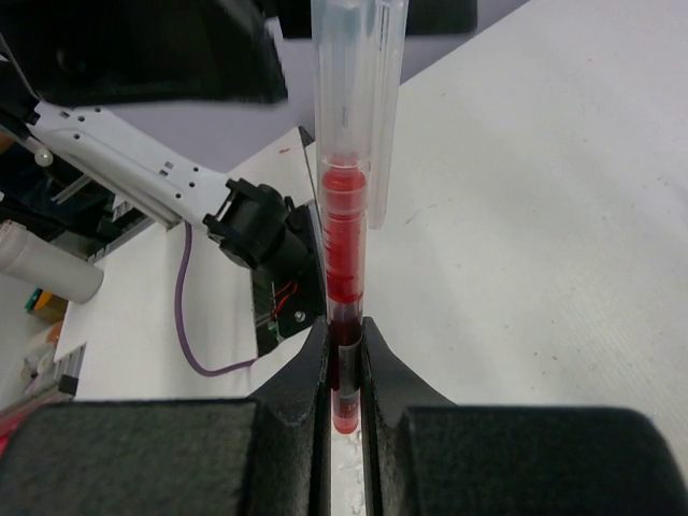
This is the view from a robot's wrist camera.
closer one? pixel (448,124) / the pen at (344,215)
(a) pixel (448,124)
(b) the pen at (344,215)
(b)
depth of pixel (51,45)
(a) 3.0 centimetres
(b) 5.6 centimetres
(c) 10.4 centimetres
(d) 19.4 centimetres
(c)
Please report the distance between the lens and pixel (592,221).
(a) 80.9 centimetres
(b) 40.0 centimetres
(b)
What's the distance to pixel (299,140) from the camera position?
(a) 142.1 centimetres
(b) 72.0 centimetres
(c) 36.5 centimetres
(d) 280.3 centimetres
(b)
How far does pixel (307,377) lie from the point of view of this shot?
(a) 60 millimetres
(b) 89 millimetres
(b)
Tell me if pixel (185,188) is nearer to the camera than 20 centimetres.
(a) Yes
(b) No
(b)
